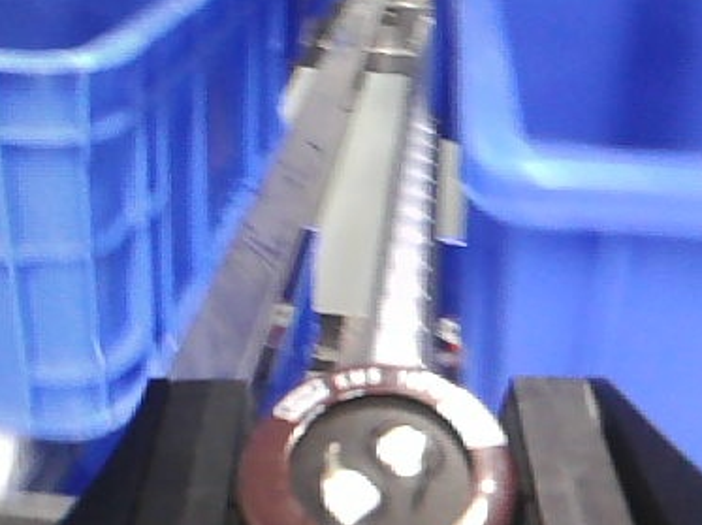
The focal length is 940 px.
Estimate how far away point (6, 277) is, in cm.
36.2
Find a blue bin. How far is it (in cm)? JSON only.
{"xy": [27, 125], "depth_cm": 33.4}
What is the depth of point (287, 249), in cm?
53.5
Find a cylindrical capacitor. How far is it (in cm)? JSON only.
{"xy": [373, 477], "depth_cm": 9.2}
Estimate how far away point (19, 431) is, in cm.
38.5
